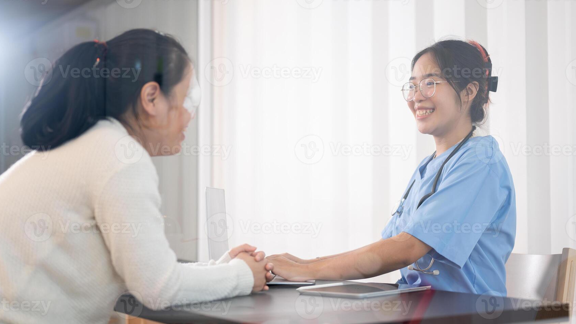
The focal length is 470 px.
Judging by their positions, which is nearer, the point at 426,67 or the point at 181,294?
the point at 181,294

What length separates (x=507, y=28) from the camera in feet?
6.01

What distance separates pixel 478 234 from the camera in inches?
46.0

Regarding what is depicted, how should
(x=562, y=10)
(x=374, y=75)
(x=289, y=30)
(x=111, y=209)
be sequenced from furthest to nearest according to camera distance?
(x=289, y=30) > (x=374, y=75) > (x=562, y=10) > (x=111, y=209)

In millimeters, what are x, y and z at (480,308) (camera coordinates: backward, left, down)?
(-808, -332, 254)

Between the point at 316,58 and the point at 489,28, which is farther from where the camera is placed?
the point at 316,58

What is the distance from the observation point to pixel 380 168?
2.26m

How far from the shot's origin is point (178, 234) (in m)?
3.42

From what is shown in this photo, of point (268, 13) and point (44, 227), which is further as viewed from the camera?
point (268, 13)

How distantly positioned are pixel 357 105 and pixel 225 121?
1.15 meters

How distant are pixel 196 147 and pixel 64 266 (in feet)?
8.24

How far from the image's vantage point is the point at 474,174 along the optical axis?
121 centimetres

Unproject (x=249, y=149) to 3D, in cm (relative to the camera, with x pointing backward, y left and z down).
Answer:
(-304, 25, -8)

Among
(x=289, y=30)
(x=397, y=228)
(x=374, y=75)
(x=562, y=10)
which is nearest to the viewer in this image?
(x=397, y=228)

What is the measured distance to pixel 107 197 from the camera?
0.81 metres

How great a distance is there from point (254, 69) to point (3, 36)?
1.59m

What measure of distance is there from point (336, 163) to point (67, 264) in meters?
1.78

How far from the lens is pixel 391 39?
2.24 metres

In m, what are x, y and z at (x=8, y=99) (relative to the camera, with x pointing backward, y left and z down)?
(-2.95, 1.76, -0.40)

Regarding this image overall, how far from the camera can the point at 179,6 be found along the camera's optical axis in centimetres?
337

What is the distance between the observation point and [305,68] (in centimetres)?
270

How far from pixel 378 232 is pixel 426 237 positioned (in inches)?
43.5

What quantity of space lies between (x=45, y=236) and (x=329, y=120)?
1.87m
